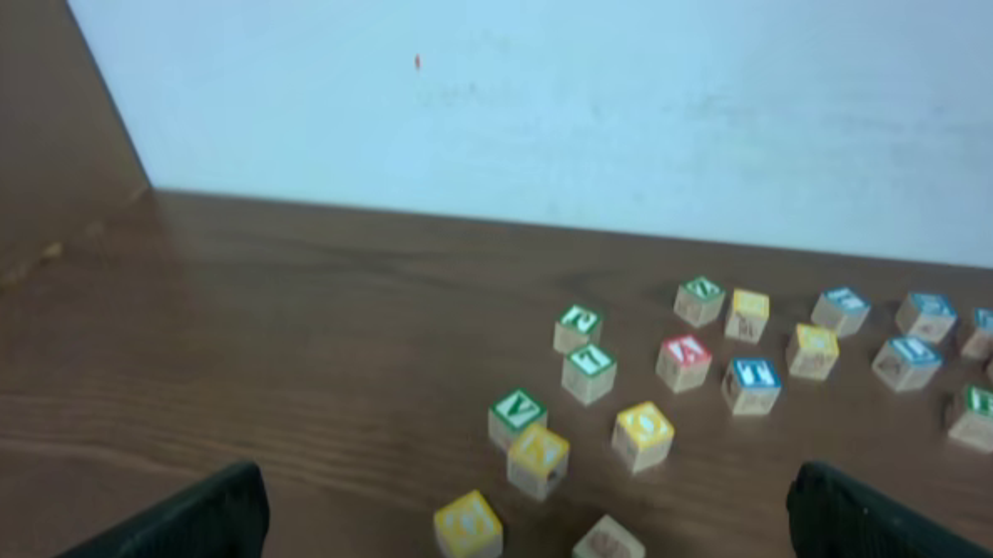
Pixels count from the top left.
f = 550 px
(1) Can you see if the plain yellowish cube seen at (540, 448) is left of the fingertips? Reply YES or NO.
Solution: NO.
(2) how much further forward from the jaw tips to the plain yellowish cube seen at (540, 448)
[mm]
Solution: 201 mm.
